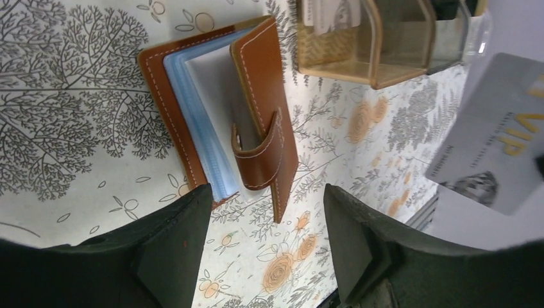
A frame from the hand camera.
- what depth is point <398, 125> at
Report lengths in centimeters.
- 36.1 cm.
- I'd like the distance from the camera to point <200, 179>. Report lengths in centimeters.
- 16.7 cm.
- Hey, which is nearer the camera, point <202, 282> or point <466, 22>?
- Point <202, 282>.
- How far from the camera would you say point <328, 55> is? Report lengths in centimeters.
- 22.2 cm.
